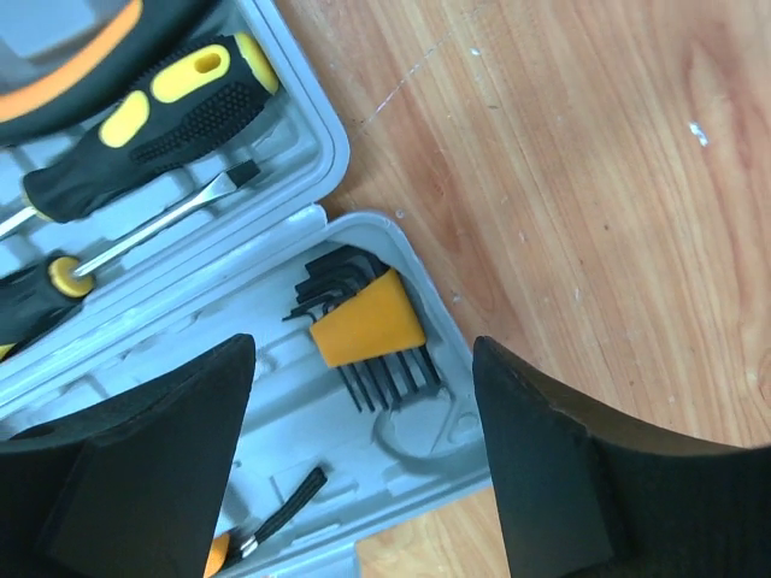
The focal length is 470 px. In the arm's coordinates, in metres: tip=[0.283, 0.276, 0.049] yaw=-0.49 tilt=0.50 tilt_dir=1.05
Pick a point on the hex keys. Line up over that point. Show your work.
Hex keys: at (362, 325)
Spot straight below the gripper: (362, 326)
Offset right in the picture ≈ -0.001 m
Offset up in the picture ≈ 0.000 m
Picture right, in the arm's axes = (cos(yaw), sin(yaw)) = (cos(-0.49), sin(-0.49)) = (0.882, -0.471)
Picture up, in the arm's axes = (-sin(yaw), cos(yaw)) = (0.471, 0.882)
Move = offset right × picture right + offset up × picture up = -0.001 × (0.882, -0.471) + 0.000 × (0.471, 0.882) = (-0.001, 0.000) m
Target = tip + move = (0.283, 0.276) + (-0.001, 0.000) = (0.282, 0.276) m
Distance to move = √((-0.001)² + 0.000²) = 0.001 m
Lined up to begin with (within 0.02 m)? 0.001 < 0.02, so yes
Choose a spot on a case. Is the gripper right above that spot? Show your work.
Case: at (342, 145)
Spot straight below the gripper: (362, 326)
Offset right in the picture ≈ -0.006 m
Offset up in the picture ≈ 0.062 m
Picture right, in the arm's axes = (cos(yaw), sin(yaw)) = (cos(-0.49), sin(-0.49)) = (0.882, -0.471)
Picture up, in the arm's axes = (-sin(yaw), cos(yaw)) = (0.471, 0.882)
Move = offset right × picture right + offset up × picture up = -0.006 × (0.882, -0.471) + 0.062 × (0.471, 0.882) = (0.024, 0.058) m
Target = tip + move = (0.283, 0.276) + (0.024, 0.058) = (0.307, 0.334) m
Distance to move = √(0.024² + 0.058²) = 0.063 m
Lined up (within 0.02 m)? 0.063 ≥ 0.02, so no
